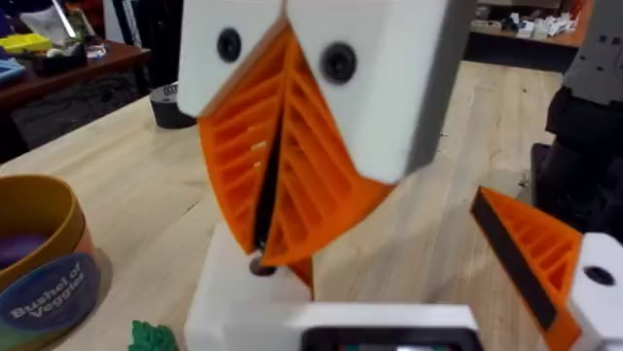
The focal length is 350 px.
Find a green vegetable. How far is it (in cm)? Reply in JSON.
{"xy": [151, 335], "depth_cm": 27.8}
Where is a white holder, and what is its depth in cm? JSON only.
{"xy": [229, 293], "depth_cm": 12.0}
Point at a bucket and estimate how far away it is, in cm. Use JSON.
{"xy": [49, 190], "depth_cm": 33.6}
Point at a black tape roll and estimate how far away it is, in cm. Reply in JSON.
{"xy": [170, 105], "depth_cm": 59.1}
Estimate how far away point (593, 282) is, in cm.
13.6
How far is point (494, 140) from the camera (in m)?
0.570
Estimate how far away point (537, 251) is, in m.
0.162
